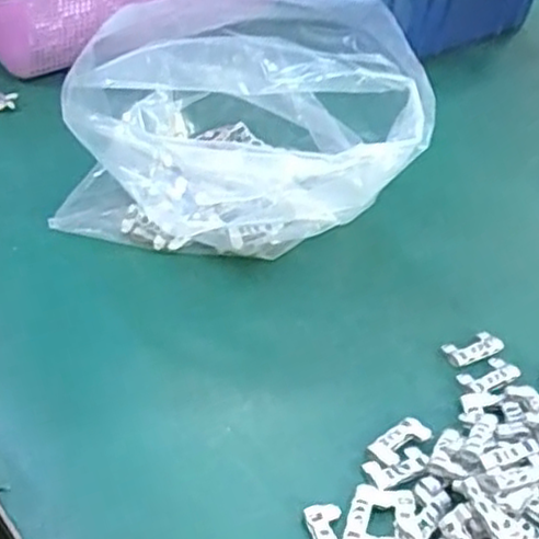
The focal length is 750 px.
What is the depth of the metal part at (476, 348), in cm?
39.7
